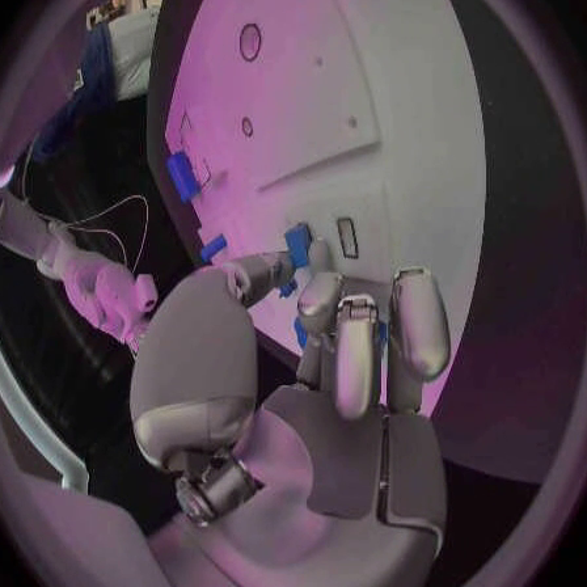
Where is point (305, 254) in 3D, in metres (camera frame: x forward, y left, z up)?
(0.126, -0.009, 0.022)

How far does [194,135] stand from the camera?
152 millimetres

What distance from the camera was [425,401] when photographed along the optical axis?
147 millimetres

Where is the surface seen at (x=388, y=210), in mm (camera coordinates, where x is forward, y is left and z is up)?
(87, -54, 37)

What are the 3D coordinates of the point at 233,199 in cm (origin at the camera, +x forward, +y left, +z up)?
(18.3, 6.7, 8.5)

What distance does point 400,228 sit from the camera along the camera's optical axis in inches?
3.47

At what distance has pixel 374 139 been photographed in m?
0.067

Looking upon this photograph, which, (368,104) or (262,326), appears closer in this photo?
(368,104)

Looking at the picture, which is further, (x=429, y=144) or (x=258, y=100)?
(x=258, y=100)

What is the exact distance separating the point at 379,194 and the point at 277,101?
0.250ft

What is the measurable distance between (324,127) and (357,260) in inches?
2.70

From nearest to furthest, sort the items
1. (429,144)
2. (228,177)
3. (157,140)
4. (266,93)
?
(429,144)
(266,93)
(228,177)
(157,140)

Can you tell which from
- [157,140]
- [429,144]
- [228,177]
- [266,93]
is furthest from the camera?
[157,140]

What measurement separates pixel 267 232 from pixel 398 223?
0.390ft

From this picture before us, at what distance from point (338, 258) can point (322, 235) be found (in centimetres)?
1.7

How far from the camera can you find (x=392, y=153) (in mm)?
70

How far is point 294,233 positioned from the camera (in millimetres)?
122

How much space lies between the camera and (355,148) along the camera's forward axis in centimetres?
7.5

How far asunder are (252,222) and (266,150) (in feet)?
0.248

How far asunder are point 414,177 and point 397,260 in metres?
0.043

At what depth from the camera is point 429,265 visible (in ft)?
0.283

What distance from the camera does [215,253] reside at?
8.90 inches
